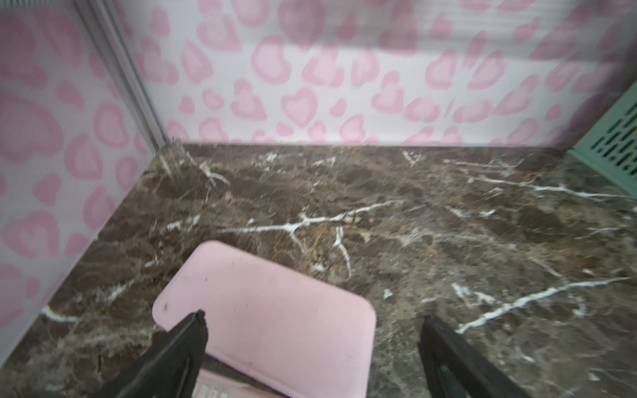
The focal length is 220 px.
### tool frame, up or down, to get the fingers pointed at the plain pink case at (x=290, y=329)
down

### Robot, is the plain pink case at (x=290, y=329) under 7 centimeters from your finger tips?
no

